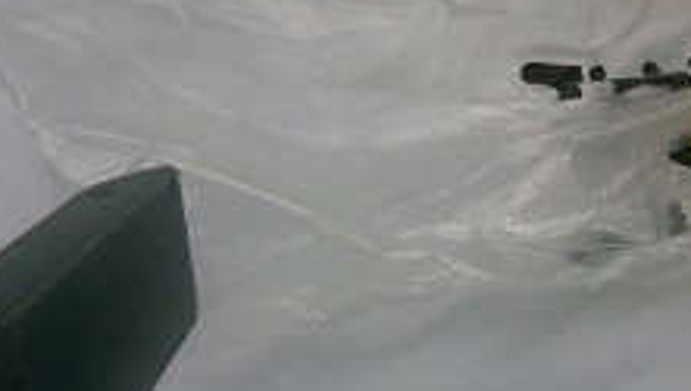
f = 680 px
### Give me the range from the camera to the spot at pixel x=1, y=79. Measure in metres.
0.150 metres.

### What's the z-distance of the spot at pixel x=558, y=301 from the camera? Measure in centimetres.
14.7 centimetres.

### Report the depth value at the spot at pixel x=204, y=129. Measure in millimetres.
176 millimetres.

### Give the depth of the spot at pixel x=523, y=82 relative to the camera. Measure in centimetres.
14.6 centimetres.

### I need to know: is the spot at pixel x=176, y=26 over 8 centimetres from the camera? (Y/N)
Y.

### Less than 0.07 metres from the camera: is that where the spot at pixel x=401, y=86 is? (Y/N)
N.

